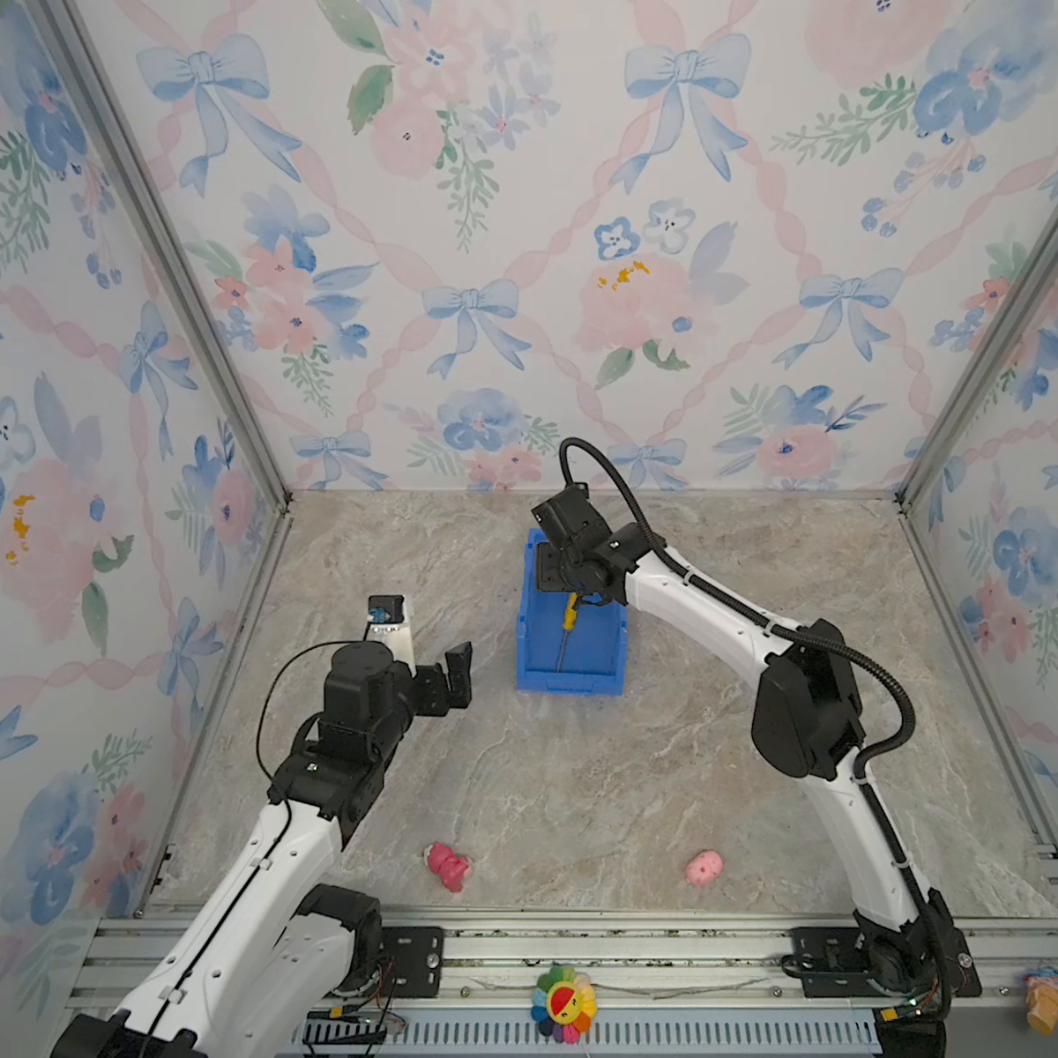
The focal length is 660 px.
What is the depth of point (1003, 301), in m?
0.957
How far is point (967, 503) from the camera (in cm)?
110.8
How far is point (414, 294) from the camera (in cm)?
96.3
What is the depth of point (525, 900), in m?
0.801
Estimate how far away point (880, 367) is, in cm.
104.8
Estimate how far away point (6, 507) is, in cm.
62.8
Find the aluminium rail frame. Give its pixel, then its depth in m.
(455, 987), 0.745 m
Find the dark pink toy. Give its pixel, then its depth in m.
(451, 868), 0.790 m
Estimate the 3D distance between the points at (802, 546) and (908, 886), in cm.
62.0
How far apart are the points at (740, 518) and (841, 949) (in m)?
0.682
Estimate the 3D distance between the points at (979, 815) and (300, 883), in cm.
83.4
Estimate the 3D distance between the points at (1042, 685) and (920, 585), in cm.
23.1
